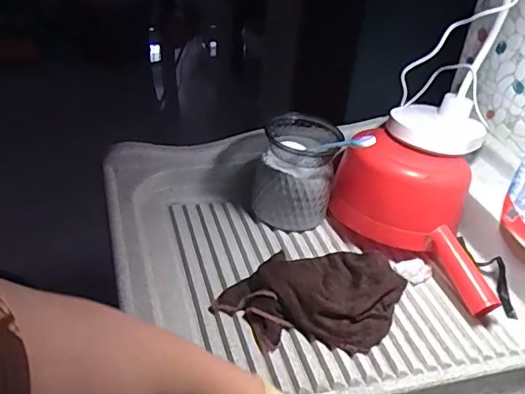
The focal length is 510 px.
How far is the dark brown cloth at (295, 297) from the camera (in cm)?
57.2
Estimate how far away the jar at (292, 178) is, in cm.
68.2
